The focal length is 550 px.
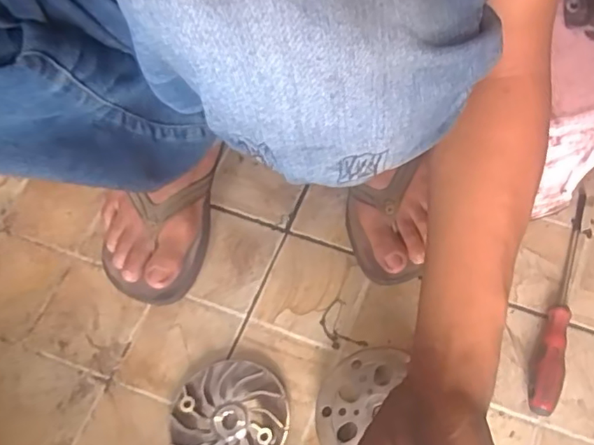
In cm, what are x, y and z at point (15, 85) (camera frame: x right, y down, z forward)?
(-13.5, -6.7, 31.4)

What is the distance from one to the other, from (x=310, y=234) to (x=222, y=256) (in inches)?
3.69

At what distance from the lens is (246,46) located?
0.175 m

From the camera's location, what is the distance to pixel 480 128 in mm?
356

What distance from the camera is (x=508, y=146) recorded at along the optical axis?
0.344 m

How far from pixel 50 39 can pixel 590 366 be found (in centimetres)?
48.7

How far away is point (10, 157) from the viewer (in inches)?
14.18

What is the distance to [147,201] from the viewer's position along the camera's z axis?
59.1 centimetres

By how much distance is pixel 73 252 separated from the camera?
64.3 centimetres

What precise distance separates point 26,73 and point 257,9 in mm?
191

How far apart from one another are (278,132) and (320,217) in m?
0.398

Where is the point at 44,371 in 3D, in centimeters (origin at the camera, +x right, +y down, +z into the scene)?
(-24.0, 14.8, 59.5)

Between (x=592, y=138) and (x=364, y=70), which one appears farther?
(x=592, y=138)

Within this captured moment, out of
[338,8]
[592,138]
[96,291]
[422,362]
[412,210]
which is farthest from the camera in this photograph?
[96,291]

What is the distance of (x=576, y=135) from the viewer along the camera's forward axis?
43.4 centimetres

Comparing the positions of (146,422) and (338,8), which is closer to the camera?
(338,8)

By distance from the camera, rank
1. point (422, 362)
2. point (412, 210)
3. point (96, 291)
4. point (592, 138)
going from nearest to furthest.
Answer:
point (422, 362) < point (592, 138) < point (412, 210) < point (96, 291)

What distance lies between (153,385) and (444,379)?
333 millimetres

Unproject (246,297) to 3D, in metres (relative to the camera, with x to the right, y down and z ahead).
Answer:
(-0.046, 0.077, 0.578)

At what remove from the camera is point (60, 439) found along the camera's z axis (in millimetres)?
563

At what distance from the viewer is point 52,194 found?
687 millimetres

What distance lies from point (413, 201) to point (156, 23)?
1.284ft

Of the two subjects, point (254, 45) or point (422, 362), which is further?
point (422, 362)
